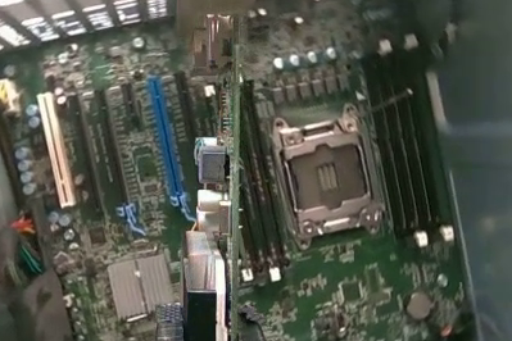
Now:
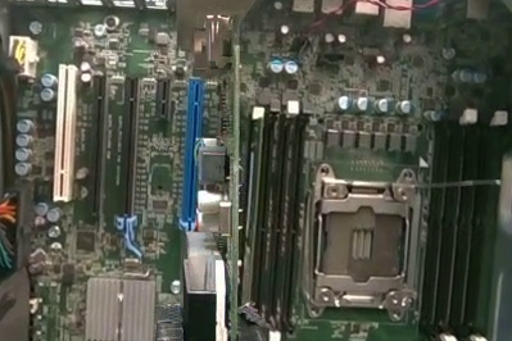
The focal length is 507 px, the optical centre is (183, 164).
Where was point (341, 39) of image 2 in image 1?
[262, 12]
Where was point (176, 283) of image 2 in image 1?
[181, 252]
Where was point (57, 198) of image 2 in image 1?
[63, 204]
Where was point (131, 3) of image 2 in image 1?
[82, 29]
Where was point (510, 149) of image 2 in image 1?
[428, 65]
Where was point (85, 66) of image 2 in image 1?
[58, 90]
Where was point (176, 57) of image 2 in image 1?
[131, 63]
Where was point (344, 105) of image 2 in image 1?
[280, 65]
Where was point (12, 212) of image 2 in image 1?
[30, 225]
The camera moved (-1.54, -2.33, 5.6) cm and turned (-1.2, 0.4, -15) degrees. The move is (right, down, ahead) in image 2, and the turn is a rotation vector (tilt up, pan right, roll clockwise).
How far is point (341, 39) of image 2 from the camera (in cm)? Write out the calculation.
Same point in image 1: (262, 12)
Lens distortion: small
With the camera's turn undone = (262, 12) rotated by (1.2, -0.4, 15) degrees = (297, 26)
Disparity in x = 297 − 341 = -44 px
Pixels from centre = 297 − 183 = 114 px
Depth = (focal length × move right − pixels from centre × move ahead) ÷ disparity = (507 × (-1.54) − 114 × 5.6) ÷ (-44) = (-780.78 − 638.4) ÷ (-44) = -1419.18 ÷ (-44) = 32.3 cm
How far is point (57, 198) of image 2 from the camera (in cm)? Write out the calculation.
Same point in image 1: (63, 204)
Lens distortion: small
With the camera's turn undone = (63, 204) rotated by (1.2, -0.4, 15) degrees = (54, 161)
Disparity in y = 161 − 198 = -37 px
Pixels from centre = 161 − 164 = -3 px
Depth = (focal length × move down − pixels from centre × move ahead) ÷ disparity = (507 × (-2.33) − (-3) × 5.6) ÷ (-37) = (-1181.31 − (-16.8)) ÷ (-37) = -1164.51 ÷ (-37) = 31.5 cm
